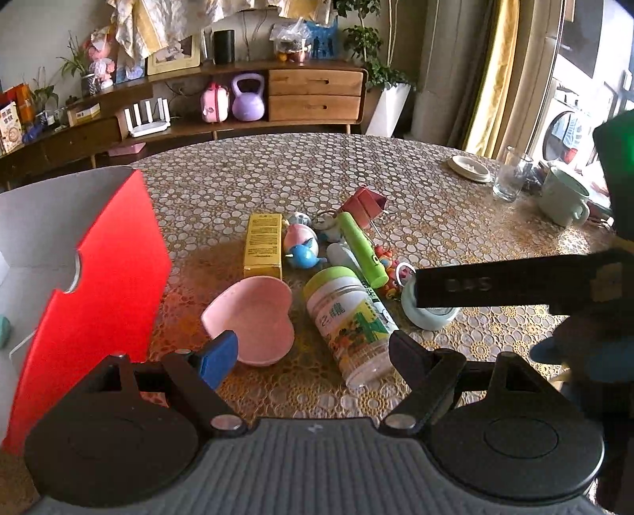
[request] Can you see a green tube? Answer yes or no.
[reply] yes
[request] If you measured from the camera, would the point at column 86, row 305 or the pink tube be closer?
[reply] pink tube not found
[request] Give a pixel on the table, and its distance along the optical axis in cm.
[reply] column 317, row 166, 41.6 cm
